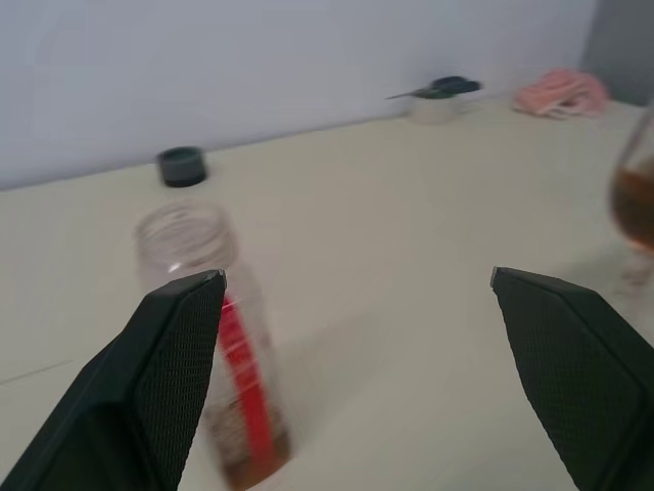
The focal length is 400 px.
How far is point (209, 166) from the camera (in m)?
0.588
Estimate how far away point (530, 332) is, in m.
0.084
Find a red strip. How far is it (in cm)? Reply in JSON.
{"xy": [232, 338], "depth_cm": 16.2}
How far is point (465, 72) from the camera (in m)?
0.757
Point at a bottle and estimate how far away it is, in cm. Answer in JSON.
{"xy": [235, 398], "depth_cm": 17.9}
